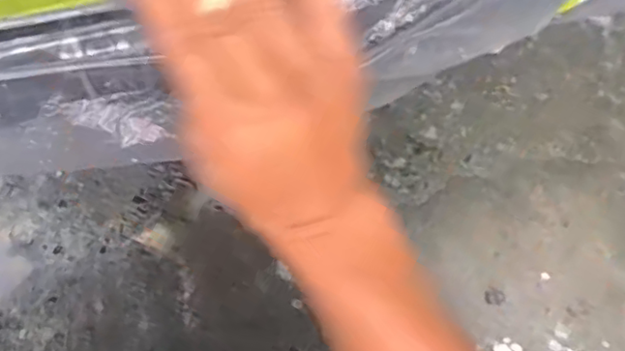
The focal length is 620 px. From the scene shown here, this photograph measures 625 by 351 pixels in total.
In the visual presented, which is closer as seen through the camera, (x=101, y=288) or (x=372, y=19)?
(x=372, y=19)

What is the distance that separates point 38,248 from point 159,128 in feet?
1.917

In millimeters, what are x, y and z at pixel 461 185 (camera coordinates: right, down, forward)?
(203, 16, 928)

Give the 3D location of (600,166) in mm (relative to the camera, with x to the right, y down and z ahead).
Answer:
(405, -10, 977)

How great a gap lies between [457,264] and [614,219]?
232mm

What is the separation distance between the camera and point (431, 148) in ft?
3.154

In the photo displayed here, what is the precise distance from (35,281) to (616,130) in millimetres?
874

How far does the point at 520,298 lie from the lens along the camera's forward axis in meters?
0.854

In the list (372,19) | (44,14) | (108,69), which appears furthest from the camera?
(372,19)

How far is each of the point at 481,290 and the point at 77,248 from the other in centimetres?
55.1

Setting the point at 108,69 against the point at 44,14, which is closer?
the point at 44,14

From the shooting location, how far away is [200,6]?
0.852ft

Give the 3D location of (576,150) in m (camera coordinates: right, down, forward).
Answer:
(0.376, -0.034, 0.985)

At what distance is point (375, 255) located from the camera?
0.321 meters

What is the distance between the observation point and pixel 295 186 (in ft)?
0.962

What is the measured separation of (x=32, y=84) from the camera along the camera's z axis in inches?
12.08

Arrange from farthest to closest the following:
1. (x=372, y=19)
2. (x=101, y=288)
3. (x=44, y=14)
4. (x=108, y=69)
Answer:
1. (x=101, y=288)
2. (x=372, y=19)
3. (x=108, y=69)
4. (x=44, y=14)

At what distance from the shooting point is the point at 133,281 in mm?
818

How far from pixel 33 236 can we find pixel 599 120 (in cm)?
85.7

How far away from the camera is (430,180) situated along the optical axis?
0.928 metres

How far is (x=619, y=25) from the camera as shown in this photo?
1114 mm

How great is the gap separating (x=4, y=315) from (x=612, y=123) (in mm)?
924

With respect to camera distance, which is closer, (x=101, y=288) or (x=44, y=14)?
(x=44, y=14)
